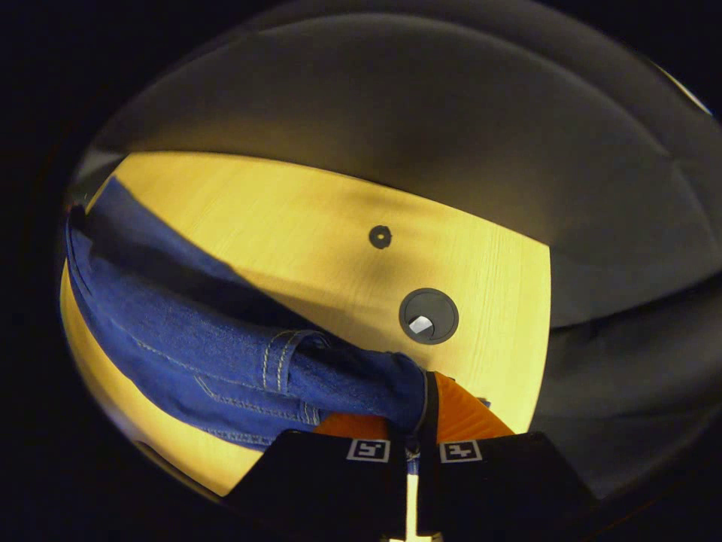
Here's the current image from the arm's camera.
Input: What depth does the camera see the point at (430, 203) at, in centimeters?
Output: 25.6 centimeters or so.
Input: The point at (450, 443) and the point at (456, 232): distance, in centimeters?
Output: Roughly 23.0 centimeters.
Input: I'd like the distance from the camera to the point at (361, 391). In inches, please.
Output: About 3.9 inches.
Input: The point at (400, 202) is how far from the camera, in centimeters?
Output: Approximately 25.7 centimeters.
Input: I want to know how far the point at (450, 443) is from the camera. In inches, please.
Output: Somewhere near 2.3 inches.
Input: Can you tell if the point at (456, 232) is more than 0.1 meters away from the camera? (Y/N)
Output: Y.
